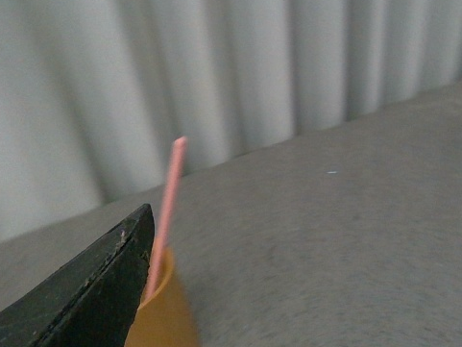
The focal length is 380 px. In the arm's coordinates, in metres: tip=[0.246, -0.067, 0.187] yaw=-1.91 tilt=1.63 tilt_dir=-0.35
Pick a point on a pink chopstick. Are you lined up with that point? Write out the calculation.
Pink chopstick: pixel (166, 211)
Going straight down, the gripper lands: below the image
Error right in the image ≈ -0.103 m
Error up in the image ≈ 0.161 m
Image right, in the arm's axes = (cos(yaw), sin(yaw)) = (cos(-1.91), sin(-1.91)) = (-0.333, -0.943)
Image up, in the arm's axes = (-sin(yaw), cos(yaw)) = (0.943, -0.333)
Move = error right × image right + error up × image up = -0.103 × (-0.333, -0.943) + 0.161 × (0.943, -0.333) = (0.186, 0.044) m
Target = tip + move = (0.246, -0.067) + (0.186, 0.044) = (0.432, -0.023) m
Distance to move = √(0.186² + 0.044²) = 0.191 m
Lined up (within 0.02 m)? 0.191 ≥ 0.02, so no
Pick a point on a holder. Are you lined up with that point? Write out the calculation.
Holder: pixel (162, 318)
Going straight down, the gripper lands: below the image
Error right in the image ≈ -0.115 m
Error up in the image ≈ 0.122 m
Image right, in the arm's axes = (cos(yaw), sin(yaw)) = (cos(-1.91), sin(-1.91)) = (-0.333, -0.943)
Image up, in the arm's axes = (-sin(yaw), cos(yaw)) = (0.943, -0.333)
Move = error right × image right + error up × image up = -0.115 × (-0.333, -0.943) + 0.122 × (0.943, -0.333) = (0.153, 0.068) m
Target = tip + move = (0.246, -0.067) + (0.153, 0.068) = (0.399, 0.001) m
Distance to move = √(0.153² + 0.068²) = 0.167 m
Lined up (within 0.02 m)? 0.167 ≥ 0.02, so no
